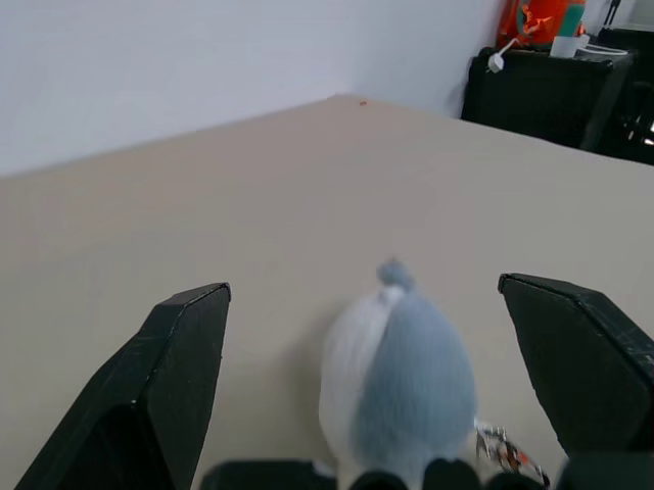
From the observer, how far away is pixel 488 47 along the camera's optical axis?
1203 mm

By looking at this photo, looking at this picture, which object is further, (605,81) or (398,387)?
(605,81)

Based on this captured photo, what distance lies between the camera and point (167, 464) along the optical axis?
0.06 metres

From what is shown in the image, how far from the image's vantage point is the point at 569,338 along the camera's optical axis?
7.7 centimetres

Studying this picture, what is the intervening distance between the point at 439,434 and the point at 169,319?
4.33 inches

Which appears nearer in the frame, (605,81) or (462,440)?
(462,440)

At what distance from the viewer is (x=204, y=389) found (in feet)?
0.27

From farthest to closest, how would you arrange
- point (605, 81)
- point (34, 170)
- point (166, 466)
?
point (605, 81) > point (34, 170) > point (166, 466)

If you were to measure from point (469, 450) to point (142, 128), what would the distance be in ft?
1.80

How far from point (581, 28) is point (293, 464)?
4.504ft

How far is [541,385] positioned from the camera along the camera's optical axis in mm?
89

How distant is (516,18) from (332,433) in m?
1.35

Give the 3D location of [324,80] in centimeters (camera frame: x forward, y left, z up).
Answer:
(77.5, 0.8, 32.7)

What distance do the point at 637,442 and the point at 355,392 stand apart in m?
0.09

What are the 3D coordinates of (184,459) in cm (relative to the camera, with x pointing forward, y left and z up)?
(6.9, 2.5, -3.7)

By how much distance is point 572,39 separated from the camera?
1035 mm

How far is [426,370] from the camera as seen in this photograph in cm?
14.8

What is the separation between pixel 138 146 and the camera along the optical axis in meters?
0.54

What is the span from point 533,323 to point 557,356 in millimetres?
11

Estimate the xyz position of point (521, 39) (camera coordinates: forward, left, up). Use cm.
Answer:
(115.0, -55.9, 60.7)

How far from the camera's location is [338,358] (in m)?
0.15

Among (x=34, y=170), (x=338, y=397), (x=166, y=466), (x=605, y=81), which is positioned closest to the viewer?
(x=166, y=466)
